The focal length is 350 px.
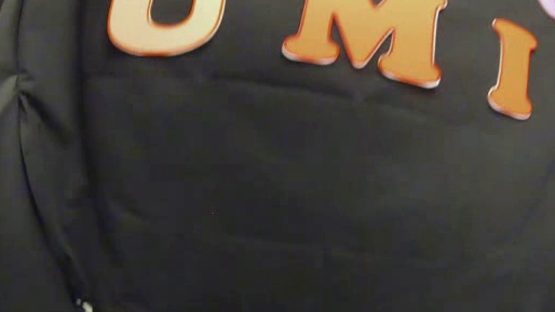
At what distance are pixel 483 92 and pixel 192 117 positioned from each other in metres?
0.656

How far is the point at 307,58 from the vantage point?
0.676m

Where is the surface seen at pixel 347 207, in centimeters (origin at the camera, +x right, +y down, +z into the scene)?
(14.9, 12.1, 71.6)

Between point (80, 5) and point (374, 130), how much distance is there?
779 millimetres

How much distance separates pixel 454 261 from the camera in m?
0.736

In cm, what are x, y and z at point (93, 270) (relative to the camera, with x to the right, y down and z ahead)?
(-50.4, 33.4, 79.4)

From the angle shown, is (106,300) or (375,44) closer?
(375,44)

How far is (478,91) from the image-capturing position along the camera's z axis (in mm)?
699

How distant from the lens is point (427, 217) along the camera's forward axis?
0.719 metres

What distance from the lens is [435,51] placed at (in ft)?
2.253

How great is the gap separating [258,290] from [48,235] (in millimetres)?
565

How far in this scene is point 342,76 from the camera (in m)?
0.685

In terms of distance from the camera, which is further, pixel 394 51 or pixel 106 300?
pixel 106 300

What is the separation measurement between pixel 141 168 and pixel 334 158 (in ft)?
1.380

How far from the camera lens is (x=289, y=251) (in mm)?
733

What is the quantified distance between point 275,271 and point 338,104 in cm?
43.9

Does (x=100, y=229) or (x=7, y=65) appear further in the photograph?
(x=100, y=229)

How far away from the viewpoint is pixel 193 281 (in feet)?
2.499

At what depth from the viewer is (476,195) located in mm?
718

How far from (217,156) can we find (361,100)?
323 millimetres

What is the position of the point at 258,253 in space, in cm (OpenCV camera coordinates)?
(-4.1, 24.4, 73.8)
